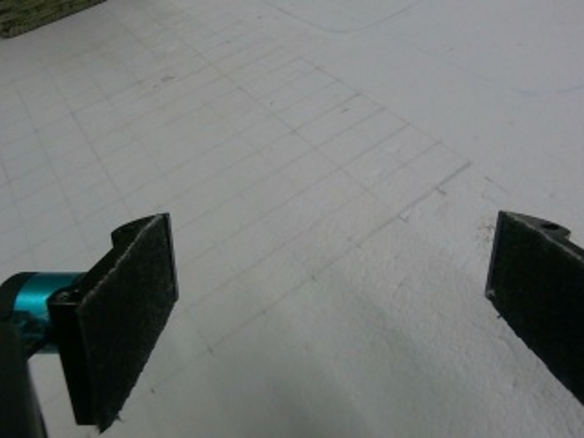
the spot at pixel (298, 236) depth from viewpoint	17.3cm.
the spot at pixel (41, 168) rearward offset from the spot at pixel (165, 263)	12.6cm.
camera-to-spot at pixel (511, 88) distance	21.8cm.
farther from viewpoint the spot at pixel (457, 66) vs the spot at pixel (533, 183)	The spot at pixel (457, 66).
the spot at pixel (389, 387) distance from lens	13.0cm.
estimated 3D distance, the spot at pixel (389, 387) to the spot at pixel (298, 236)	7.1cm.
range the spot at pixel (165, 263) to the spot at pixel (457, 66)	21.5cm.
